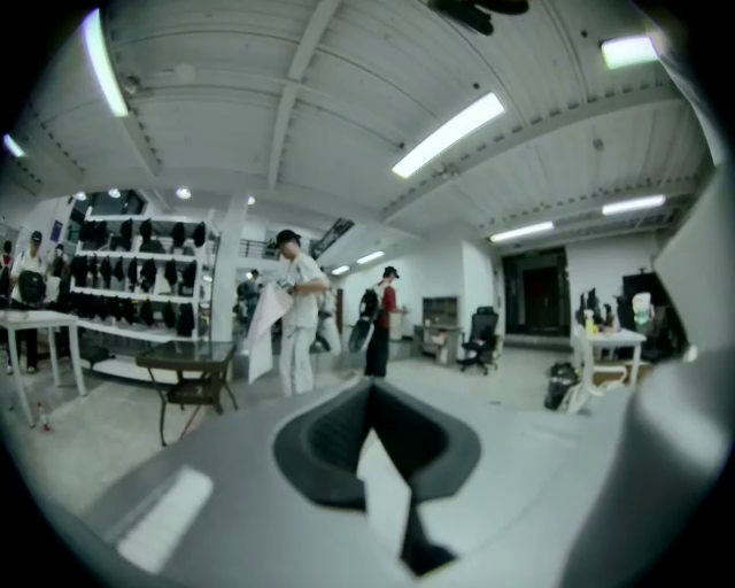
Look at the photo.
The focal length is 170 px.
From where the picture was taken, the point at (410, 372) is about 2.5 m away.
Along the camera's viewing axis, the point at (245, 195) is 1.9 m out.
The distance from the camera to the point at (338, 279) exceeds that to the point at (385, 177) by 4.3 m.
The point at (517, 215) sits 2.6 m from the camera.
Of the point at (477, 206) and the point at (213, 345), the lower depth value goes to the point at (213, 345).
The segment joining the point at (477, 206) and the point at (338, 279) has a length of 5.1 m.
